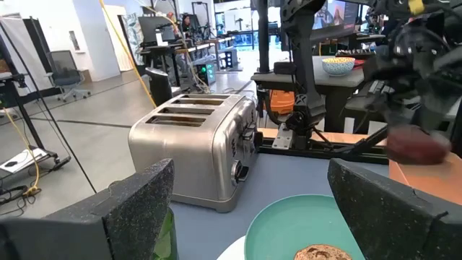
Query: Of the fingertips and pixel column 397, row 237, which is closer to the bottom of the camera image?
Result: Pixel column 397, row 237.
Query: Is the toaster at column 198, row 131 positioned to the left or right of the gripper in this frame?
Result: Left.
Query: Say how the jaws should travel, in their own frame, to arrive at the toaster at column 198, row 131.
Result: Left by 3.2 inches, down by 4.0 inches, forward by 13.6 inches.
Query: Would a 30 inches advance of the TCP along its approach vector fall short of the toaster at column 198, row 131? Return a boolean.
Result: false
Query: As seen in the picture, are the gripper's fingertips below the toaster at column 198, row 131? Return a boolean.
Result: True.
